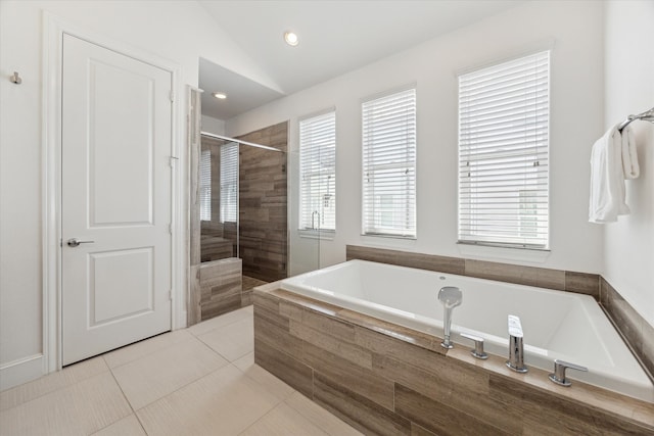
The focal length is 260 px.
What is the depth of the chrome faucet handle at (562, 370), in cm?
92.5
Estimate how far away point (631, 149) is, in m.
1.195
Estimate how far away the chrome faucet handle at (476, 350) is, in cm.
108.5
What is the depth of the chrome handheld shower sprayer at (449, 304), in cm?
114.6
